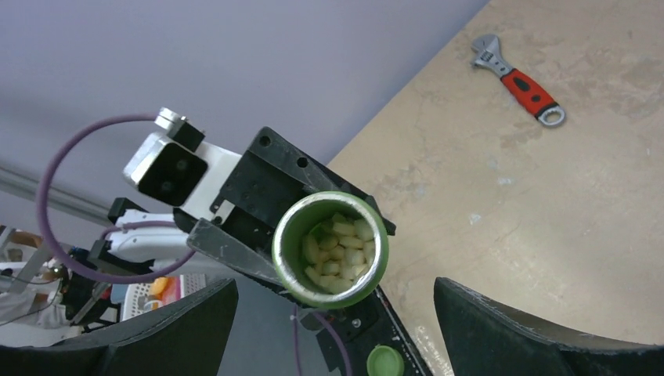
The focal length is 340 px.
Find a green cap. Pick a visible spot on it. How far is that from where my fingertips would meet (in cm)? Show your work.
Where the fingertips would meet: at (332, 276), depth ≈ 14.6 cm
Green cap: at (384, 360), depth ≈ 47.6 cm
Ahead = object depth − fingertip depth = 47.6 − 14.6 = 33.0 cm
Right of the fingertips ≈ 6.7 cm
Down from the fingertips ≈ 20.1 cm
Distance = √(ahead² + right² + down²) = √(33.0² + 6.7² + 20.1²) = 39.2 cm
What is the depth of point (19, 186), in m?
0.57
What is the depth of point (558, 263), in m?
0.41
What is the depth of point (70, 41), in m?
0.50
